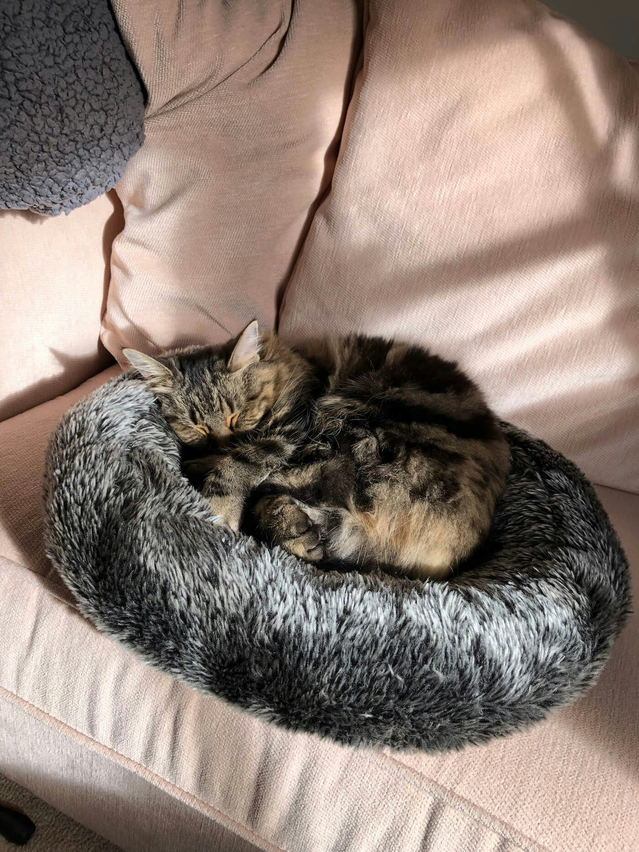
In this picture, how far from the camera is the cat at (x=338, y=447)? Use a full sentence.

The cat at (x=338, y=447) appears at a camera distance of 78.0 cm.

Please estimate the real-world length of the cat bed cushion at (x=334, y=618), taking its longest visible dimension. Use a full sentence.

The longest side of the cat bed cushion at (x=334, y=618) is approximately 48.6 cm.

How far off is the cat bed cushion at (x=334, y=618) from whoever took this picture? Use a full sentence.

The z-distance from the camera to the cat bed cushion at (x=334, y=618) is 62.4 cm.

